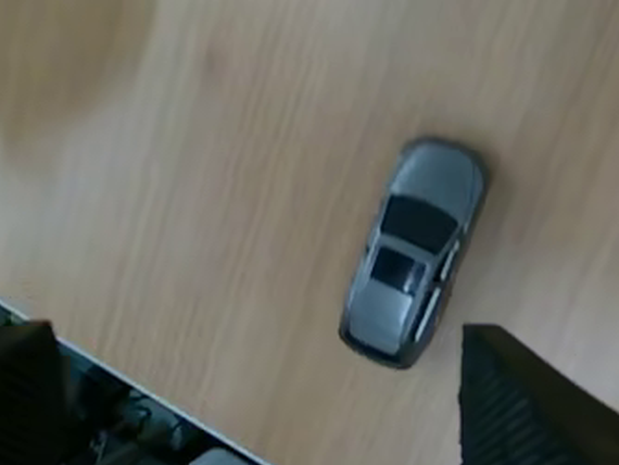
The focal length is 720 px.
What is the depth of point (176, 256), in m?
0.253
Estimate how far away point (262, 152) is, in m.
0.237
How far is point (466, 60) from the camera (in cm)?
20.8
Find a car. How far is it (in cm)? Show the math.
Pixel: (397, 297)
Opposite edges: (374, 359), (453, 143)
Size in pixels = sqrt((453 - 374)**2 + (359 - 143)**2) = 230 px
Actual size ~ 6.6 cm
Depth = focal length * actual size / size in pixels = 720 * 6.6 / 230 = 20.7 cm
